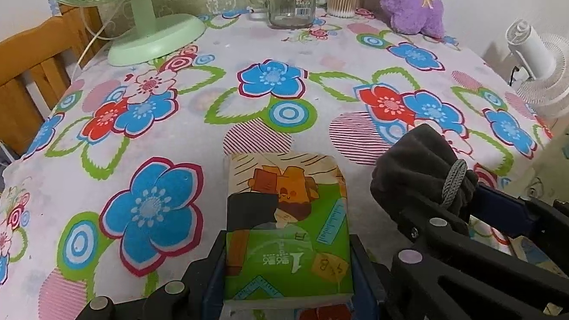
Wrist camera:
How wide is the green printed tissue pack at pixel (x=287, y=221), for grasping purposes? Approximately 51 mm.
